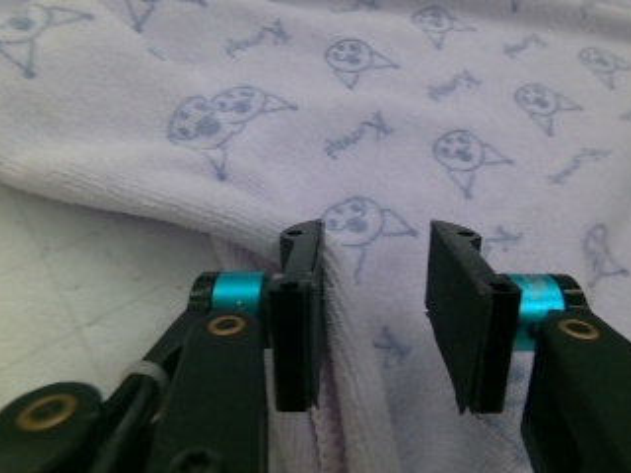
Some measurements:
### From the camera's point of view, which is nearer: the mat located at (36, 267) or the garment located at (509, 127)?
mat

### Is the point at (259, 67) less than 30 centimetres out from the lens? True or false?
True.

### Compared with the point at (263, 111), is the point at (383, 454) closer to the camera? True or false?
True.

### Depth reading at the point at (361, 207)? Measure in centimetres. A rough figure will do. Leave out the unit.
13

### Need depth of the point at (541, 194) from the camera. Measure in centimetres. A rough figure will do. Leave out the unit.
15

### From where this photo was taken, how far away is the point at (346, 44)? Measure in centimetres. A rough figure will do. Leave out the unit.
18

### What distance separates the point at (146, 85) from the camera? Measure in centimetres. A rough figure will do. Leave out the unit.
13

